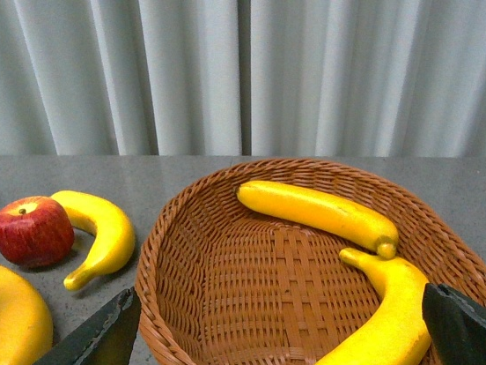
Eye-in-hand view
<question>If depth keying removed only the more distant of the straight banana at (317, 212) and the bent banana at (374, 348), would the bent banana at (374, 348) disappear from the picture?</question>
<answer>no</answer>
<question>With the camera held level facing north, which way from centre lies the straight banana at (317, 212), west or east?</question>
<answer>east</answer>
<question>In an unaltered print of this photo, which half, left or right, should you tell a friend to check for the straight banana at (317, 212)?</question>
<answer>right</answer>
